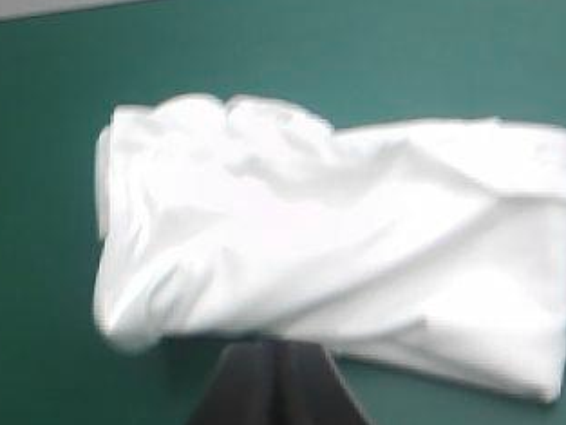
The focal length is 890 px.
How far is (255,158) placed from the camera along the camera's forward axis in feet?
1.76

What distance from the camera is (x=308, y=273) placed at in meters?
0.47

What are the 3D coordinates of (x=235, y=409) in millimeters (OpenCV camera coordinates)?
(-5, 22, 99)

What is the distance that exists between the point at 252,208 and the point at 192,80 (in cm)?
12.9

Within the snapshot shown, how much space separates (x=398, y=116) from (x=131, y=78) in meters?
0.19

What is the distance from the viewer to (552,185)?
47.0 cm

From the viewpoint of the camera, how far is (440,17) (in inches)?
22.73

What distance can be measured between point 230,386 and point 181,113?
1.547ft

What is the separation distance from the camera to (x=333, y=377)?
0.11 metres

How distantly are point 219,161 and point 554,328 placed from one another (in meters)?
0.21

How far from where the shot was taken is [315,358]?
112 mm

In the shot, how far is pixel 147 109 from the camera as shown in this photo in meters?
0.59

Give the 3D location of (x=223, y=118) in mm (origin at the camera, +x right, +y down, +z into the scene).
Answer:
(-38, -60, 561)

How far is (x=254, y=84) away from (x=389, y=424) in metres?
0.24

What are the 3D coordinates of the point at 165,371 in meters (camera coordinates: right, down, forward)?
(-0.066, 0.089, 0.506)

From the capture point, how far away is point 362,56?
1.887 ft

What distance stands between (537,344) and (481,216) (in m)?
0.07

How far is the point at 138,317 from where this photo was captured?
457mm
